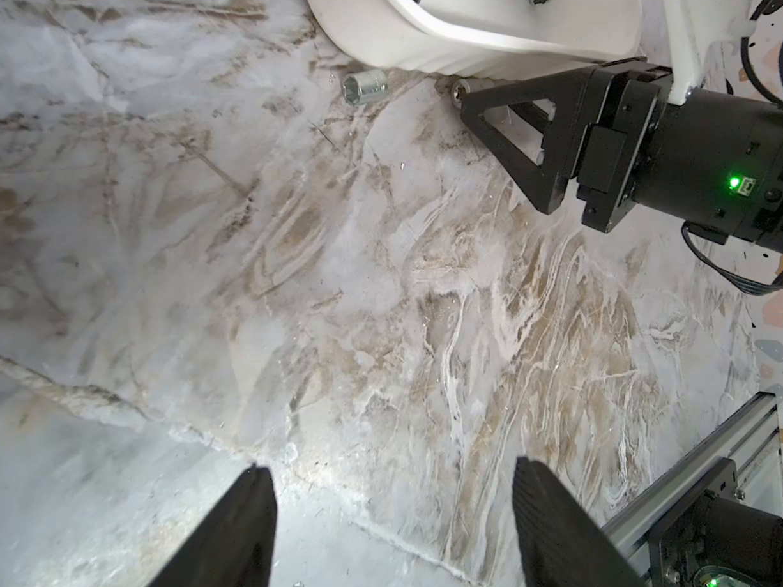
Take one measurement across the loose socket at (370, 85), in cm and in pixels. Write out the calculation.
Actual size ~ 2.4 cm
Endpoints: (342, 92), (387, 81)
Size in pixels = sqrt((387 - 342)**2 + (92 - 81)**2) = 46 px
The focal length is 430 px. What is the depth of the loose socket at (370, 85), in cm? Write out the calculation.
Depth = focal length * actual size / size in pixels = 430 * 2.4 / 46 = 22.4 cm
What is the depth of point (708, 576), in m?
0.40
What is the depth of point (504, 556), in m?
0.27
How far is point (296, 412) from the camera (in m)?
0.20
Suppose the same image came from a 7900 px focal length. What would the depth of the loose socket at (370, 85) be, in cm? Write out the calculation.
Depth = focal length * actual size / size in pixels = 7900 * 2.4 / 46 = 412.2 cm
